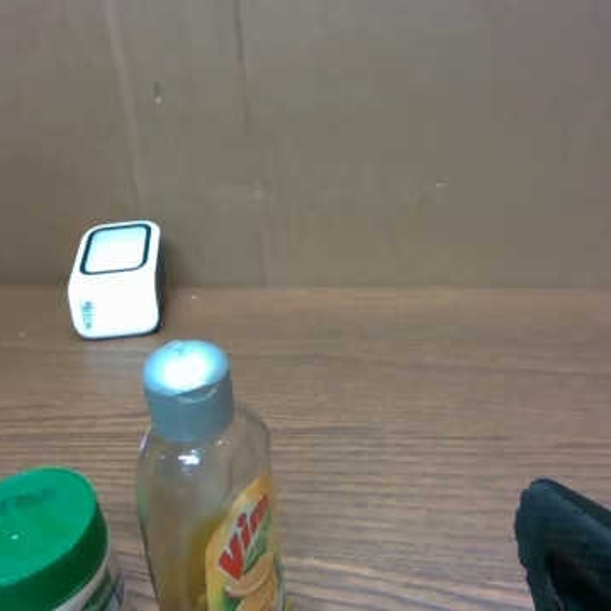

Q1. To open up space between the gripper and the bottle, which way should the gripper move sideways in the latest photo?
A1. right

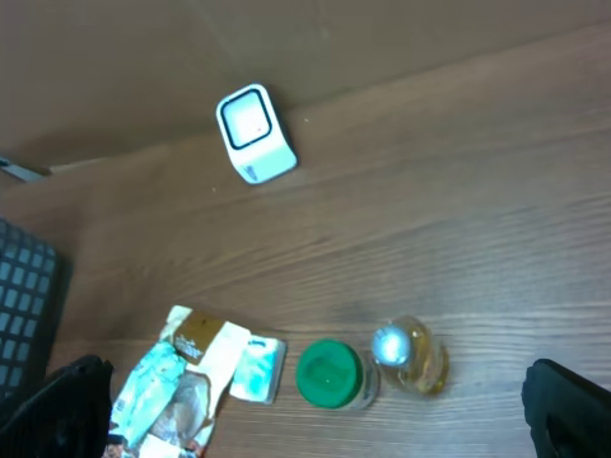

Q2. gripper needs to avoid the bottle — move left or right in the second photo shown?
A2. left

